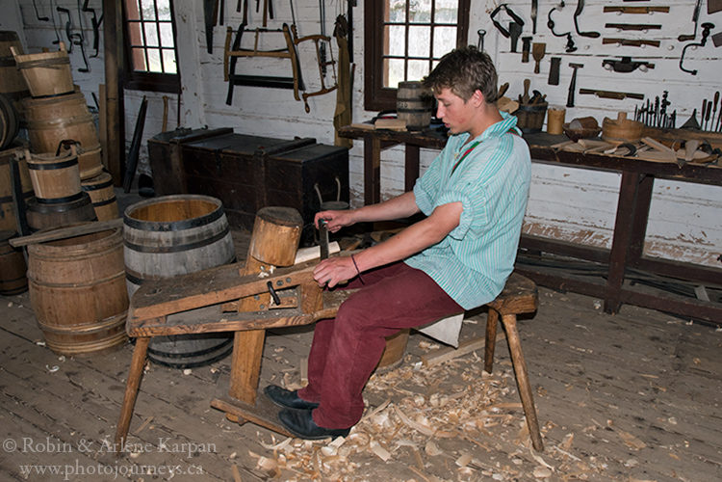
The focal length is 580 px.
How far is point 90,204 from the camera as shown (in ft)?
14.5

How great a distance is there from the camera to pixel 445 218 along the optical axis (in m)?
2.57

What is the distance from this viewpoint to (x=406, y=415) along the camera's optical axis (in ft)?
10.2

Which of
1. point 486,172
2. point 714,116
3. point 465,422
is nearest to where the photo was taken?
point 486,172

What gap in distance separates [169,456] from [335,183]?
10.9ft

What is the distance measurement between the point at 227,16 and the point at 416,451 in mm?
5207

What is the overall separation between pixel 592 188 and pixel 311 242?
254cm

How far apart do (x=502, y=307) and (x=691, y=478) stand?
1.16 m

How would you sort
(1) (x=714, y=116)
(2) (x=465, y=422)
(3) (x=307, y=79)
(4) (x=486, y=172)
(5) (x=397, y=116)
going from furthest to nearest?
(3) (x=307, y=79) > (5) (x=397, y=116) > (1) (x=714, y=116) > (2) (x=465, y=422) > (4) (x=486, y=172)

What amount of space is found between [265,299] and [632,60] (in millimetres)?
3521

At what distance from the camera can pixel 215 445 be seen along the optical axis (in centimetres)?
294

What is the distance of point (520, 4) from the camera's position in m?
4.74

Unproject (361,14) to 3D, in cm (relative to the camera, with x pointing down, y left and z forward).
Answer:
(-214, 0, 548)

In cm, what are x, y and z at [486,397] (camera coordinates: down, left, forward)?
(89, -71, 327)

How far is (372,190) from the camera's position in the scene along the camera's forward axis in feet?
16.5

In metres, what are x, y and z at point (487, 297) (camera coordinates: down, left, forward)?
(0.27, -0.62, 2.81)

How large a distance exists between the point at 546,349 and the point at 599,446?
0.93m

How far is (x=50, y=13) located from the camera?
806cm

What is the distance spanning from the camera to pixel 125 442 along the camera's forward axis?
2.94m

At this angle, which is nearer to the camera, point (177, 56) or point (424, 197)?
point (424, 197)

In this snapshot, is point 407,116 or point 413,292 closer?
point 413,292

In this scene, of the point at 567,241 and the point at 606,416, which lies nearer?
the point at 606,416

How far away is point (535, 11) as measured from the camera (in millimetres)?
4672
